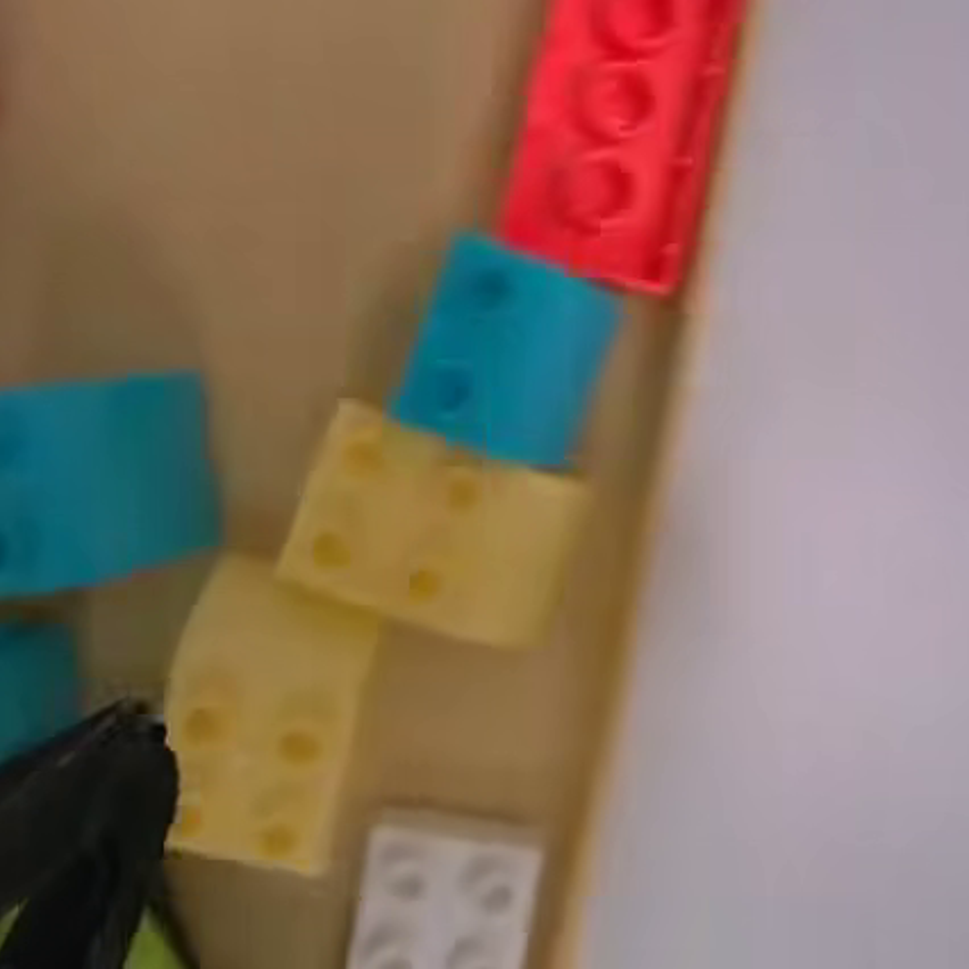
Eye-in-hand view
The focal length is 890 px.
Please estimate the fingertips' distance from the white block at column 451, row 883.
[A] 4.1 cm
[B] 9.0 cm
[B] 9.0 cm
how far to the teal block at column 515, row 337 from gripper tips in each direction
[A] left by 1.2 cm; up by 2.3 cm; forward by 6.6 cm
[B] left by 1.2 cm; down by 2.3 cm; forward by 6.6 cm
[A] left by 1.2 cm; up by 2.3 cm; forward by 6.6 cm
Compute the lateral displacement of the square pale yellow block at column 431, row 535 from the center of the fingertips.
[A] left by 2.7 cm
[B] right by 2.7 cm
[A] left by 2.7 cm
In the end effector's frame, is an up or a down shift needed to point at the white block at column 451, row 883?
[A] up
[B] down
[B] down
